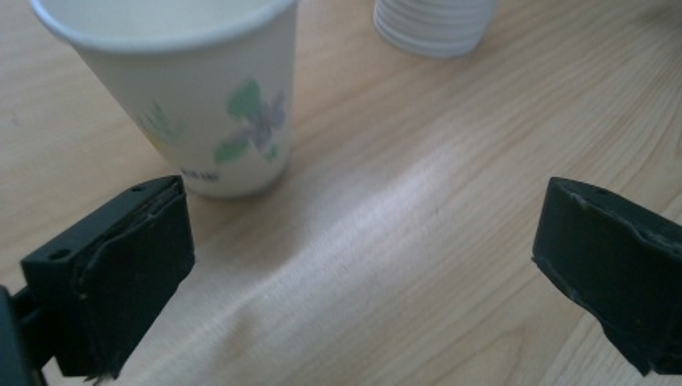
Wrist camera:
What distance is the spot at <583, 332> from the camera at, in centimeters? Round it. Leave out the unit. 13
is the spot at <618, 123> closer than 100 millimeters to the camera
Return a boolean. false
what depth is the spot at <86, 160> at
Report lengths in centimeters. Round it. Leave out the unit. 16
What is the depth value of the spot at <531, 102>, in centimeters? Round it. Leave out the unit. 19
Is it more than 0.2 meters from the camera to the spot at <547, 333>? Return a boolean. false
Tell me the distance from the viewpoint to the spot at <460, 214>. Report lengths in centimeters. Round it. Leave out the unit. 15
